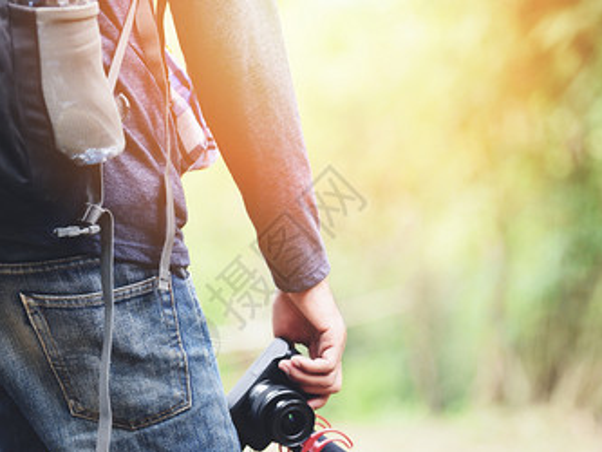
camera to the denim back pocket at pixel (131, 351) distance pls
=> 1.18 meters
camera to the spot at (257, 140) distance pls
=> 1.23 meters
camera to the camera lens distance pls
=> 1.31 meters
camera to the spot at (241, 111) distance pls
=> 1.22 meters
